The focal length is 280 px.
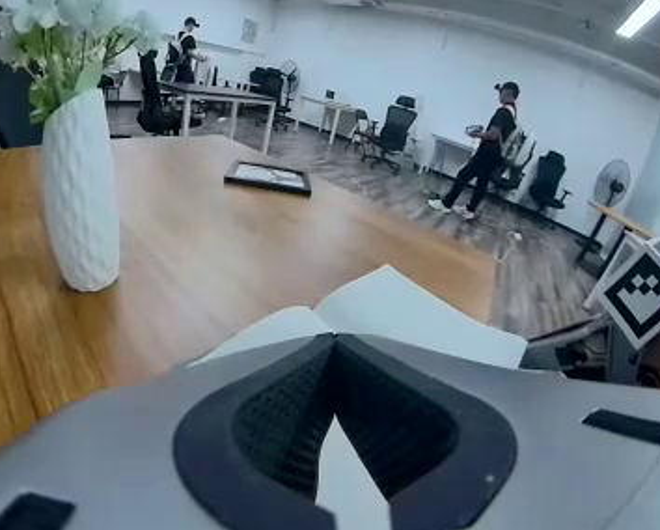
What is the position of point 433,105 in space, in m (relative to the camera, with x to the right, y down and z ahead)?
(1.882, -2.776, 4.289)

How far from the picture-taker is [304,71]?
517.3cm

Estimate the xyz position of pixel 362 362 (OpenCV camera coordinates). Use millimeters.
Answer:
(11, 33, 95)

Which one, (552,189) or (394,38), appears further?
(394,38)

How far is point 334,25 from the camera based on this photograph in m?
4.514

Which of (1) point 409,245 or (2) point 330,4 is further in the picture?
(2) point 330,4

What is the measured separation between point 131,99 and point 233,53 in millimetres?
2449

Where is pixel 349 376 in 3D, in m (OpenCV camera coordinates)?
(0.007, 0.041, 0.103)

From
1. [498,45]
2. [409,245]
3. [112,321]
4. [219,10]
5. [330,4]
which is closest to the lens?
[112,321]

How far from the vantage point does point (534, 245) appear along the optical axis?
10.422 feet

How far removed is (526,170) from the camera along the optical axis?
3.981 meters

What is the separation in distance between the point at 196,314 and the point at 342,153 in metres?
4.688

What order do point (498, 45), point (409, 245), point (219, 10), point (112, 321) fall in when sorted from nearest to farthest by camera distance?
point (112, 321) < point (409, 245) < point (498, 45) < point (219, 10)

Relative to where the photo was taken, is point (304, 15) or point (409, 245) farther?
point (304, 15)

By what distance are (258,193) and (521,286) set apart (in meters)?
2.513

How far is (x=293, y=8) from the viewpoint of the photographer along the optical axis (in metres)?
4.727

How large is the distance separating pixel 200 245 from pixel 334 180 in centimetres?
314.8

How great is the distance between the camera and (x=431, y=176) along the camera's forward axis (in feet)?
15.463

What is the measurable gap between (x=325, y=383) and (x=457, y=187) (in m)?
3.724

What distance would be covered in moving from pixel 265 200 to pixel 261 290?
28.0cm

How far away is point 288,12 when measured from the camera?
482.9cm

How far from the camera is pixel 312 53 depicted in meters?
4.950

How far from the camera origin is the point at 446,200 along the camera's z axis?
11.165ft
